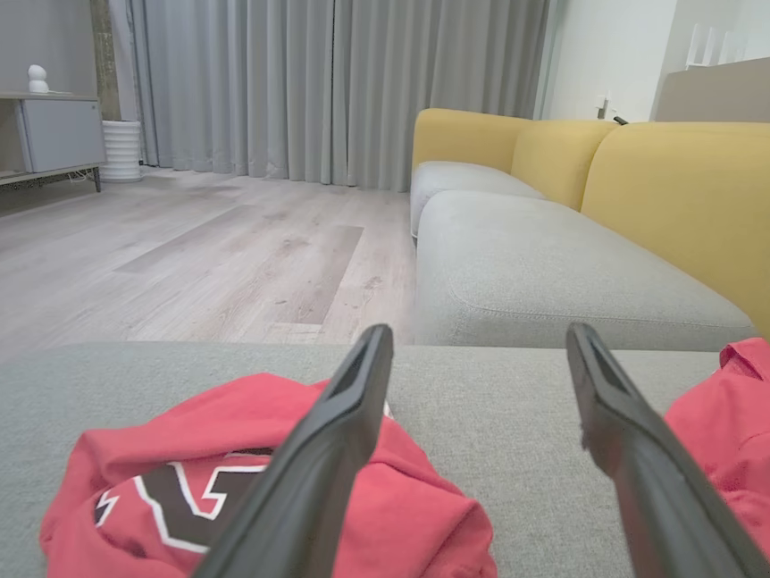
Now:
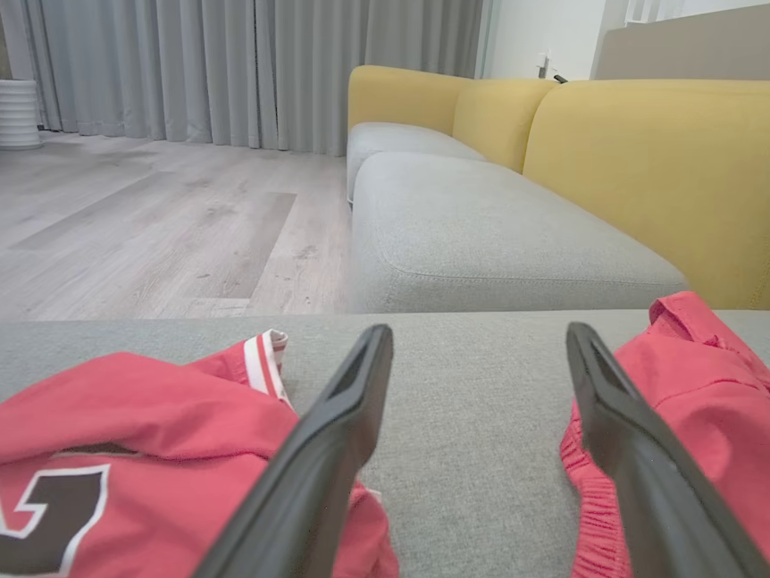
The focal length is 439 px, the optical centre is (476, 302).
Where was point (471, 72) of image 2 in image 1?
[530, 114]
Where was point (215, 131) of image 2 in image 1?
[292, 168]
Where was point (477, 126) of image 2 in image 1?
[536, 165]
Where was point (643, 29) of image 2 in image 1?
[705, 72]
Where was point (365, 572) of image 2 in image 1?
[476, 570]
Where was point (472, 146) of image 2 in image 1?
[531, 183]
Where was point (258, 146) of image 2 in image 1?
[329, 182]
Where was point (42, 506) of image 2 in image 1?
[223, 495]
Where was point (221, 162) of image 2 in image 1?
[297, 196]
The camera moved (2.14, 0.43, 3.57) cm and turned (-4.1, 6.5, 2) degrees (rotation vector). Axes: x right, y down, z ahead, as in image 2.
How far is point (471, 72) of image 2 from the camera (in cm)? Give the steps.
Same point in image 1: (530, 114)
Lens distortion: small
With the camera's turn undone = (530, 114) rotated by (4.1, -6.5, -2) degrees = (474, 76)
Shift in y = 76 - 72 = 4 px, too small to triangulate
Estimated depth: about 338.7 cm
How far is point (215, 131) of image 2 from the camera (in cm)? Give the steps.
Same point in image 1: (292, 168)
Lens distortion: small
With the camera's turn undone = (292, 168) rotated by (4.1, -6.5, -2) degrees = (219, 132)
Shift in x = 219 - 215 = 4 px, too small to triangulate
Estimated depth: about 307.9 cm
